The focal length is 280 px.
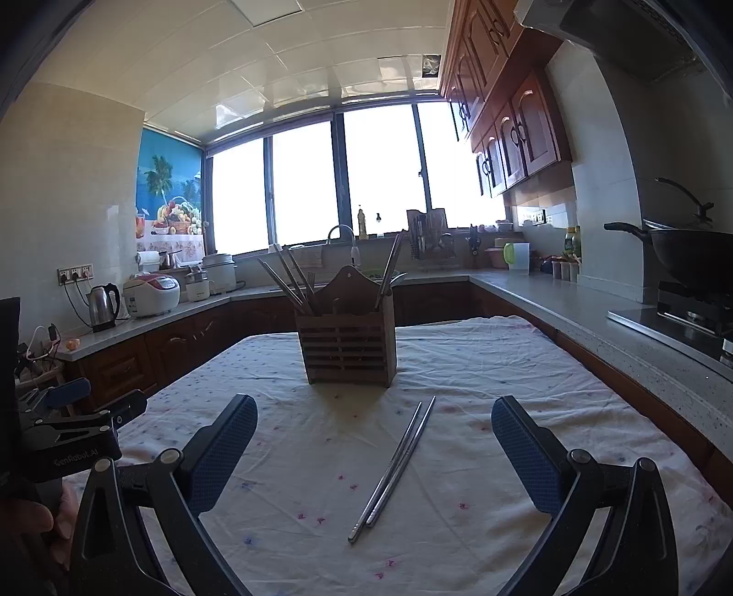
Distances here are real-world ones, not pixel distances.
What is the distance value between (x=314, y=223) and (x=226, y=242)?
89.6 cm

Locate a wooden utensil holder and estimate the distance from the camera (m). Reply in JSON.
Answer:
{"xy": [347, 339], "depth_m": 0.423}

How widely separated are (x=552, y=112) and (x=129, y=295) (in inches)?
80.76

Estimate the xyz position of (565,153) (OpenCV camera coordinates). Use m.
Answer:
(0.682, -0.568, 0.701)

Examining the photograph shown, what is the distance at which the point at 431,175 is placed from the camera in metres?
1.99

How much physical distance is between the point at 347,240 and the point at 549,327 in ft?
5.47

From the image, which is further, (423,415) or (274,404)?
(274,404)

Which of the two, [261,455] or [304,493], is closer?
[304,493]

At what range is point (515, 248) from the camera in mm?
1210

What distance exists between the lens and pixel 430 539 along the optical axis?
0.15 m

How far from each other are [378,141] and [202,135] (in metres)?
1.68

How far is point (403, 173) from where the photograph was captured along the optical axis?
6.619 ft

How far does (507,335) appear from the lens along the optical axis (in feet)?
1.88

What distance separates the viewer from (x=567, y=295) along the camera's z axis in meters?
0.68

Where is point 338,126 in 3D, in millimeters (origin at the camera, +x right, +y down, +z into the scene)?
(-284, -1578, 1975)

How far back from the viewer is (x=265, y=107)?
1.78 meters

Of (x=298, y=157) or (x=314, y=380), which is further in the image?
(x=298, y=157)

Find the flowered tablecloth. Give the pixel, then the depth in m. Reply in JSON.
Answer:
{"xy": [481, 367], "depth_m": 0.444}

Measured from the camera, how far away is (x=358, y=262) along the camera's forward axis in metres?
1.88
